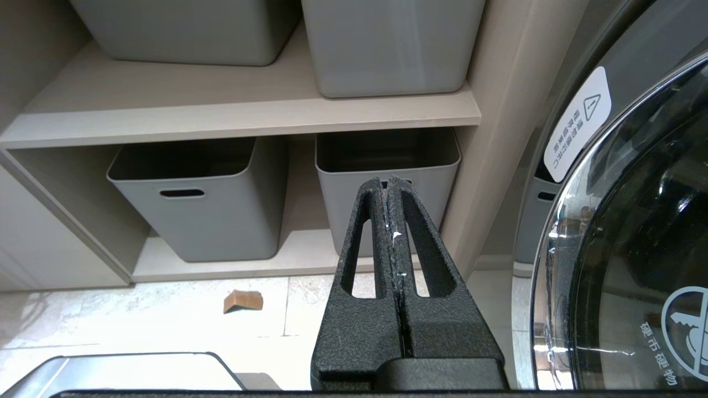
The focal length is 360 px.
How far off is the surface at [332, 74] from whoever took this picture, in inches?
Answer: The estimated depth of the surface at [332, 74] from the camera is 20.5 in.
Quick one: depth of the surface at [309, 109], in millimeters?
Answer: From the lens, the surface at [309, 109] is about 546 mm away.
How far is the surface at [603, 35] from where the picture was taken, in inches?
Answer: Relative to the camera, the surface at [603, 35] sits at a depth of 10.1 in.
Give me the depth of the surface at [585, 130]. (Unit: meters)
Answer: In this image, the depth of the surface at [585, 130] is roughly 0.270 m.
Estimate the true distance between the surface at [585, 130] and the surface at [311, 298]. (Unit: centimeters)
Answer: From the surface at [585, 130] to the surface at [311, 298] it is 67.7 cm.
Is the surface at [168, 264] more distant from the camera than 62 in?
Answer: no
